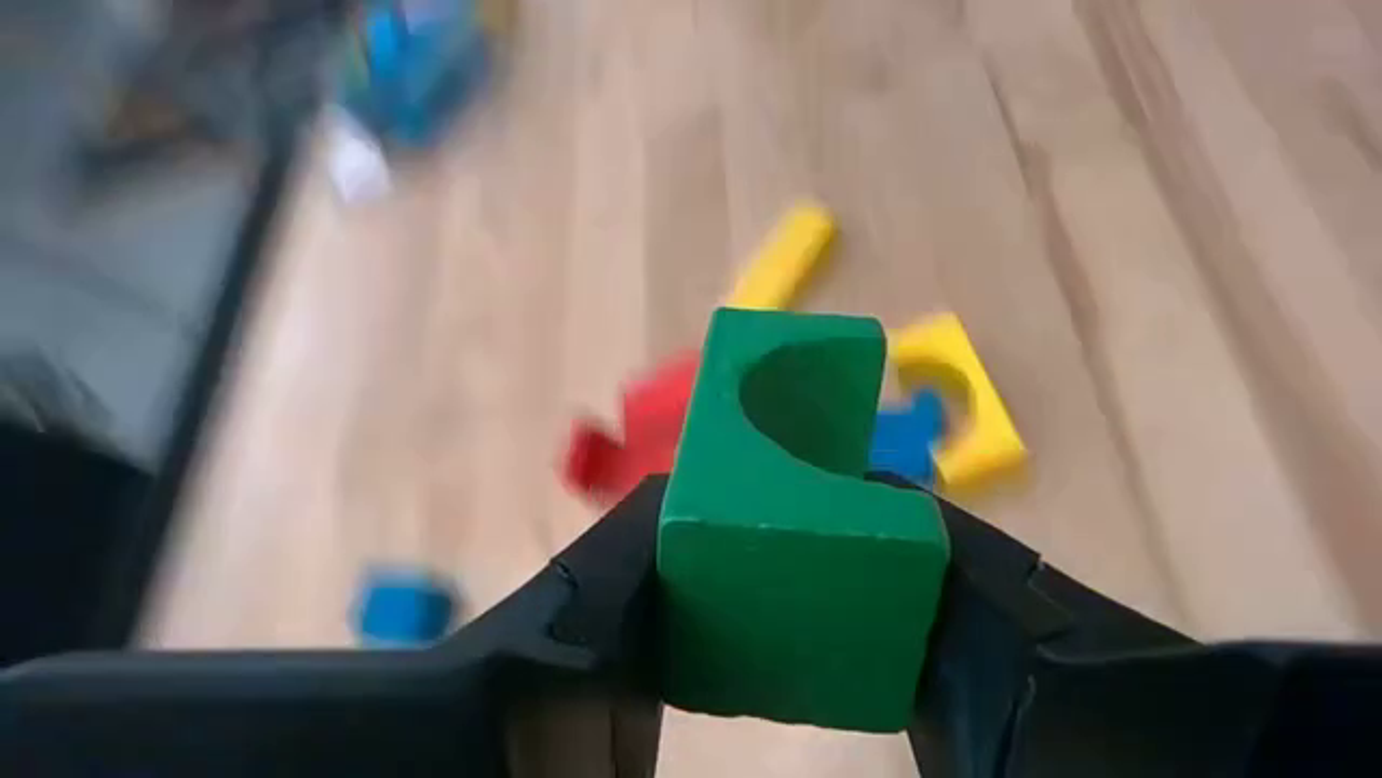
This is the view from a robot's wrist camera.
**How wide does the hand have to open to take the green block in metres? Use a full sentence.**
The green block is roughly 0.030 m across.

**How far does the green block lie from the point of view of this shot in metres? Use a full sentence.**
Measured from the camera, the green block is 0.073 m away.

